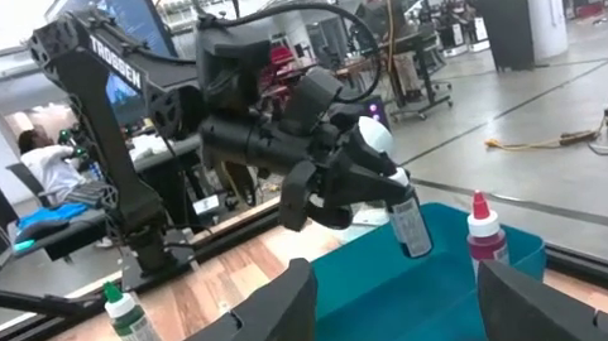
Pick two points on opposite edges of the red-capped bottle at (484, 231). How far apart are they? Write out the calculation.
Physical span: about 3.1 cm
Edges: (469, 235), (502, 228)
Span in pixels = sqrt((502 - 469)^2 + (235 - 228)^2) = 34 px
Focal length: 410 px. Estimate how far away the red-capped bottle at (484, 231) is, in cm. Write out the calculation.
Distance = focal length * physical span / span in pixels = 410 * 3.1 / 34 = 37.4 cm
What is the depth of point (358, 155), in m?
0.420
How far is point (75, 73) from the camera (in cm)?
53.8
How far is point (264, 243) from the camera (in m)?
0.746
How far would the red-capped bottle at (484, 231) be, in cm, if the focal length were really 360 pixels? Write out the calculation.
Distance = focal length * physical span / span in pixels = 360 * 3.1 / 34 = 32.8 cm
